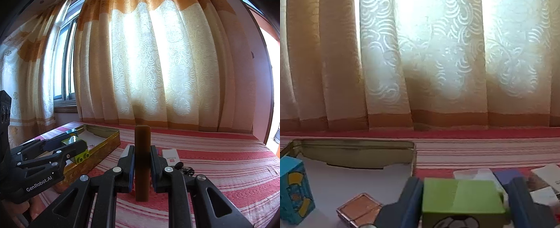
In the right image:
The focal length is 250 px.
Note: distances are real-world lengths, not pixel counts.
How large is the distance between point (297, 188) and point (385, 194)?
10.9cm

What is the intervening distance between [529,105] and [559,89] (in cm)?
8.8

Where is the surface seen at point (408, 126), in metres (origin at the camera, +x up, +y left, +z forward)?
(-0.026, 0.025, 0.519)

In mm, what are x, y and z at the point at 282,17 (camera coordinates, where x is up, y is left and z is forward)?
(195, 290, 427)

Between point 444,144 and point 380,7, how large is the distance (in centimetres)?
27.7

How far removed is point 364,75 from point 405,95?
92mm

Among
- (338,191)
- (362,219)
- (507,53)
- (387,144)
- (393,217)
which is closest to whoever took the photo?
(393,217)

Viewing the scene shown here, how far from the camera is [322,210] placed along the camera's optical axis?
0.259 m

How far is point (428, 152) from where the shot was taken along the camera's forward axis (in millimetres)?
422

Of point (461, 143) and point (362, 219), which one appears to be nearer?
point (362, 219)

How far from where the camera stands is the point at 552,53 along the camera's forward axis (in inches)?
19.43

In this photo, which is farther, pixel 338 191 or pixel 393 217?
pixel 338 191

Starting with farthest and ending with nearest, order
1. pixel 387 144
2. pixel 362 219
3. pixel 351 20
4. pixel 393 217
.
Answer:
1. pixel 351 20
2. pixel 387 144
3. pixel 362 219
4. pixel 393 217

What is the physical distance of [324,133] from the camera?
50.7 cm

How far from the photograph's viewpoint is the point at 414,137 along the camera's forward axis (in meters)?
0.486

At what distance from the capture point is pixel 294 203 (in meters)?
0.229

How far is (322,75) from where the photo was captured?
0.473 metres

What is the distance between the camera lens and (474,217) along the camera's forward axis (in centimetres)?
9.5

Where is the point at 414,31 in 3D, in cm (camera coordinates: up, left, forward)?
(17.1, 1.6, 49.9)

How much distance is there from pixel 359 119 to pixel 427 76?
0.167 m

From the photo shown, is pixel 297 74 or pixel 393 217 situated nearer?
pixel 393 217

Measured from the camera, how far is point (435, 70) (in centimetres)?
49.1

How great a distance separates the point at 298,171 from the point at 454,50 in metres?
0.347
